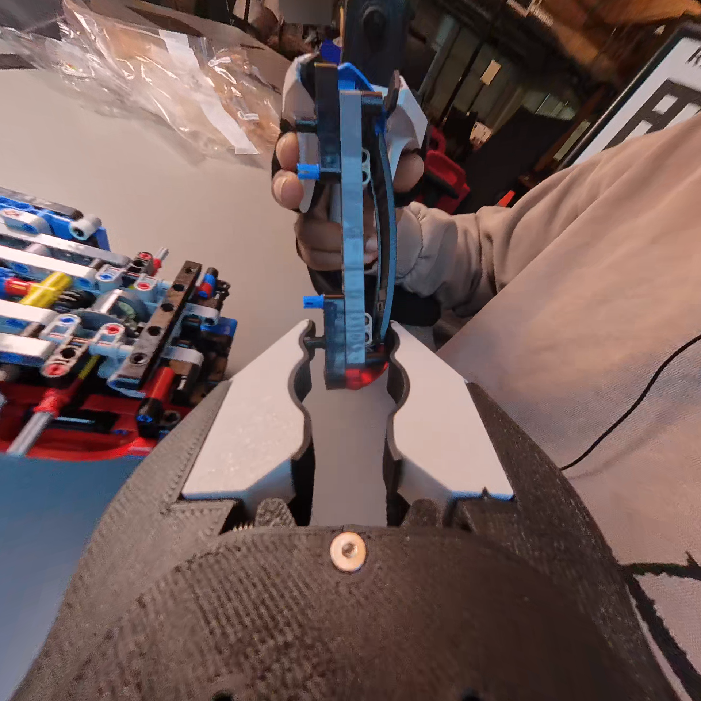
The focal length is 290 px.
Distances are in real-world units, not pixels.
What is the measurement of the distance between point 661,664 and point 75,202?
47.9 cm

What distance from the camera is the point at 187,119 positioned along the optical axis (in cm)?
41.1

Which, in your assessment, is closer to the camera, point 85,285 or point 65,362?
point 65,362

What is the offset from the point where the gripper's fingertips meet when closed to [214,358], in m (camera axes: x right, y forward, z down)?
(-0.076, 0.013, 0.019)

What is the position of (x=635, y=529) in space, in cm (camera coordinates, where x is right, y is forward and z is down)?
(14.1, 14.6, 8.9)

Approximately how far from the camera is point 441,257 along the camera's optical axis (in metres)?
0.343

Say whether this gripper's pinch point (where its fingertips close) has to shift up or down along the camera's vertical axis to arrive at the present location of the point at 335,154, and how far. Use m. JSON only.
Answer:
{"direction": "up", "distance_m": 0.057}

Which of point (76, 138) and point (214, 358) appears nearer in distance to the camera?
point (214, 358)

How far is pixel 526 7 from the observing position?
3.879 meters

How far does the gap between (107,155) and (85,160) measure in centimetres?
2.8

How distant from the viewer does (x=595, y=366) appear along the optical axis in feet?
0.625

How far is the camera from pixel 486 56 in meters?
4.210

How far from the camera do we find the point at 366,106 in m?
0.104

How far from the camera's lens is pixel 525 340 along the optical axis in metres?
0.246

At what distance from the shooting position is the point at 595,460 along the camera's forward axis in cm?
17.0

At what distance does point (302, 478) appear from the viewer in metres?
0.075

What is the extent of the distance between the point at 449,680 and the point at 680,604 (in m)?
0.169

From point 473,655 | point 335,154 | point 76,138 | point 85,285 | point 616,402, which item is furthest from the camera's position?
point 76,138

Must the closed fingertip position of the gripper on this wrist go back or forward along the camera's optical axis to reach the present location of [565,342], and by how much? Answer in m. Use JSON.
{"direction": "forward", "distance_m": 0.063}

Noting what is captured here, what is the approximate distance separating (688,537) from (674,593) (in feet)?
0.081

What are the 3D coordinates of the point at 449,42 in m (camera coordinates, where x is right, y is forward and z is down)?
(1.378, 4.088, -4.276)

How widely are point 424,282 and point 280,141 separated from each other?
0.735ft

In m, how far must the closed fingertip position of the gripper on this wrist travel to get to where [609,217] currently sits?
0.251

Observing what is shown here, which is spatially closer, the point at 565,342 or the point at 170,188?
the point at 565,342

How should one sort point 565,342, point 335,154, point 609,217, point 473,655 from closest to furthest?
point 473,655 → point 335,154 → point 565,342 → point 609,217

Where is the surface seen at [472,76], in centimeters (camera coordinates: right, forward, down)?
(179.4, 433.2, -403.6)

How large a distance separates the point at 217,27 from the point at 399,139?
4.816 feet
